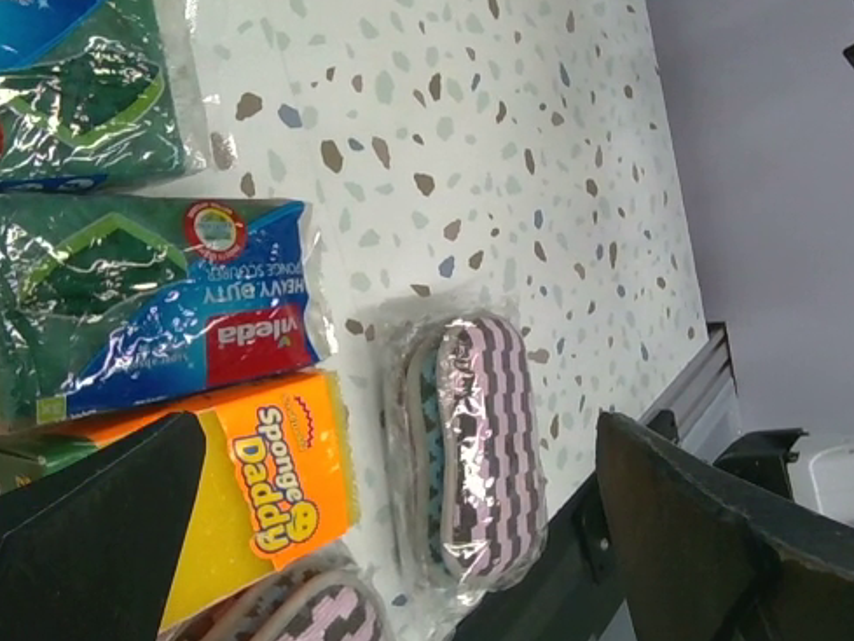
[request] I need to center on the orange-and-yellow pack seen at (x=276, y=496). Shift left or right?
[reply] Left
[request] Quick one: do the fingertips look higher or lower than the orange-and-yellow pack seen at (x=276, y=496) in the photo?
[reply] Higher
